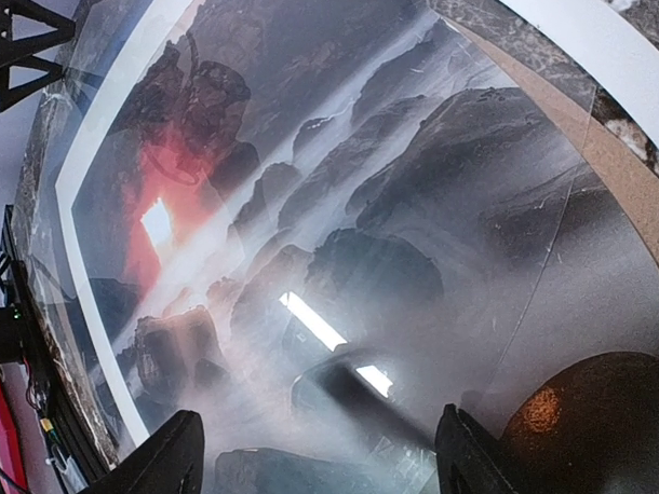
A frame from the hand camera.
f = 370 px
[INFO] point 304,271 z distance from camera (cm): 12.1
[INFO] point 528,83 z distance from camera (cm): 8.5
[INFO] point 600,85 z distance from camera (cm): 7.5
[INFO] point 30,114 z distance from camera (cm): 34.2
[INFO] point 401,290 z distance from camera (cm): 10.4
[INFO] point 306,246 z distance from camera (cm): 12.1
